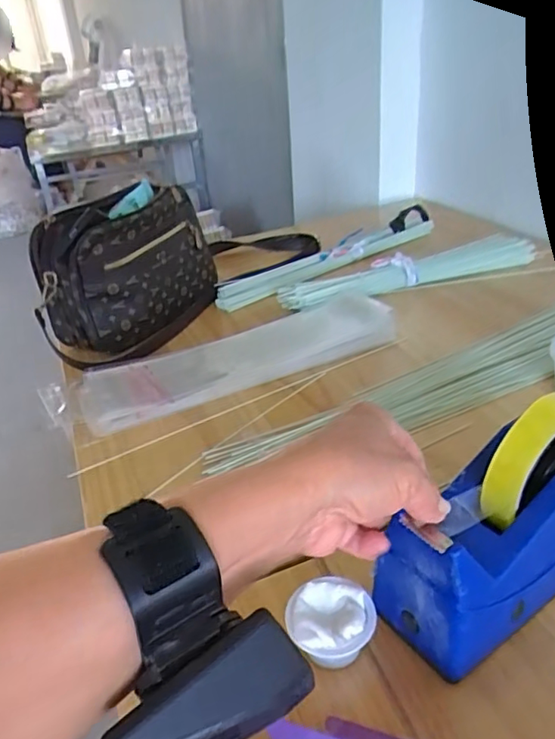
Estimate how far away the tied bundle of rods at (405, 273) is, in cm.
81.6
